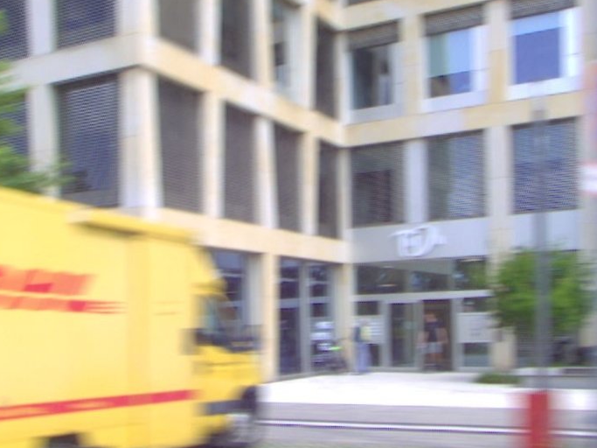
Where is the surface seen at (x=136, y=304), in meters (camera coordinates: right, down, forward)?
(-1.76, 0.83, 9.21)

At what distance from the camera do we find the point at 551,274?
2367cm

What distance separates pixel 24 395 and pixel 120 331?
1529mm

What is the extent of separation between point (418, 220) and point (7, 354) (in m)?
21.6

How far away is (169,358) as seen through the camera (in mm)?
9623

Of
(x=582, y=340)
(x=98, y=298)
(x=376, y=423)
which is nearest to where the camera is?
(x=98, y=298)

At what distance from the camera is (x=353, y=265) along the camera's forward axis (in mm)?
29030

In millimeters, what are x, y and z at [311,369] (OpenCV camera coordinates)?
(400, 4380, 26626)

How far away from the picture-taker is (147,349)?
9279mm

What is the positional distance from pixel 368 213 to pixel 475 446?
18.1 m

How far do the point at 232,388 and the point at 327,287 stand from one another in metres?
17.3

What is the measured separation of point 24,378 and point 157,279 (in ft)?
7.45

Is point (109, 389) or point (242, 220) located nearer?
point (109, 389)

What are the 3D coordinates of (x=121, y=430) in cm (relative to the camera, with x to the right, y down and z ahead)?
(-187, 207, 876)

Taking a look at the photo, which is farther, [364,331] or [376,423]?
[364,331]

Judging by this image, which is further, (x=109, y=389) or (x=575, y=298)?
(x=575, y=298)

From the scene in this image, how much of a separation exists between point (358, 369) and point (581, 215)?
7891 mm

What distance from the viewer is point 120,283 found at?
354 inches

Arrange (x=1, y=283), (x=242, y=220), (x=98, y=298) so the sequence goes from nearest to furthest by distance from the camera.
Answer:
(x=1, y=283) < (x=98, y=298) < (x=242, y=220)

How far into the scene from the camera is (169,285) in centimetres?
972

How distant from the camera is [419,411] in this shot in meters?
14.7

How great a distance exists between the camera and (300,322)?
26.6 m

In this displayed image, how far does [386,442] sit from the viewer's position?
1137cm
